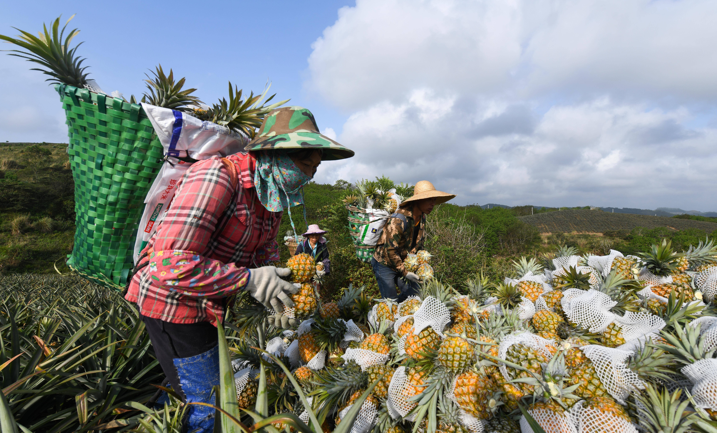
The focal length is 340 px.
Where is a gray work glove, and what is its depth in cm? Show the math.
Position in the image: (272, 291)
Edge pixels: (261, 267), (288, 325)
Size in pixels = √((288 - 261)² + (325 - 267)²) = 64 px
Real size ≈ 18.9 cm
Distance from the camera = focal length · real size / size in pixels = 340 · 18.9 / 64 = 100.4 cm
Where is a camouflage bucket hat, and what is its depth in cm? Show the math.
Position in the image: (295, 134)
Edge pixels: (261, 127), (353, 151)
Size in pixels = √((353 - 261)² + (151 - 127)²) = 95 px
Real size ≈ 32.2 cm
Distance from the camera = focal length · real size / size in pixels = 340 · 32.2 / 95 = 115.2 cm
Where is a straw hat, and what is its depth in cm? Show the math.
Position in the image: (428, 193)
Edge pixels: (401, 201), (454, 195)
Size in pixels = √((454 - 401)² + (201 - 195)²) = 53 px
Real size ≈ 38.5 cm
Distance from the camera = focal length · real size / size in pixels = 340 · 38.5 / 53 = 247.0 cm
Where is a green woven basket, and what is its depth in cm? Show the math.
Position in the image: (107, 180)
Edge pixels: (106, 95), (109, 286)
Size in pixels = √((109 - 106)² + (286 - 95)²) = 191 px
Real size ≈ 65.7 cm
Distance from the camera = focal length · real size / size in pixels = 340 · 65.7 / 191 = 117.0 cm
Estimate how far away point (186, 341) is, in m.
1.067
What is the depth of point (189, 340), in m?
1.069
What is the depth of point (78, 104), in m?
1.114
